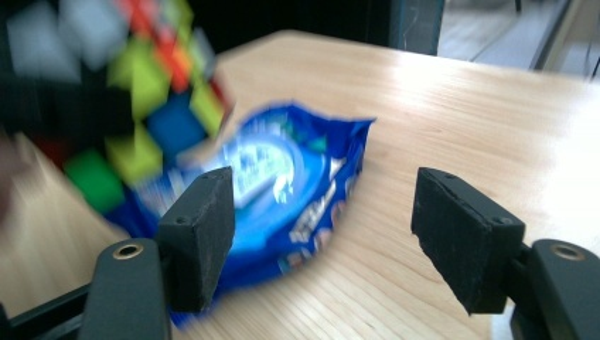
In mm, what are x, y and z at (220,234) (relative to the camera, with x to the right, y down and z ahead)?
(-21, 17, 83)

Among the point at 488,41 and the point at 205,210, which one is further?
the point at 488,41

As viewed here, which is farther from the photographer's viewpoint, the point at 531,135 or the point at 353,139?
the point at 531,135

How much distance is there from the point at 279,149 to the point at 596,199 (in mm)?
235

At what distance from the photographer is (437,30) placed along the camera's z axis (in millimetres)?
1746

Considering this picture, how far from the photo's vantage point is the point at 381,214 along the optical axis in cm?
23.2

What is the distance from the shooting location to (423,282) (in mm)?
187

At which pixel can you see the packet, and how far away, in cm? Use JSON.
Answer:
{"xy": [297, 176], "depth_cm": 23.6}

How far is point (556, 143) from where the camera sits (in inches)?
10.69

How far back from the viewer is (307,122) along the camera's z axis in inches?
11.69

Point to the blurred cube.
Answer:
(133, 92)

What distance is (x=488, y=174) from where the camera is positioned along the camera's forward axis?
0.25 meters

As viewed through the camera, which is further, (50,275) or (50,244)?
(50,244)

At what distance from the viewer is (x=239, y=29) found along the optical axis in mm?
1243

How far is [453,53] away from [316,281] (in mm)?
2304

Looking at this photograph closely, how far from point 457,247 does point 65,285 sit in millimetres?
254

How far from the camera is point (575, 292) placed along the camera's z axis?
0.05 metres

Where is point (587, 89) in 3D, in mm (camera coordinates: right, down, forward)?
(315, -87, 333)
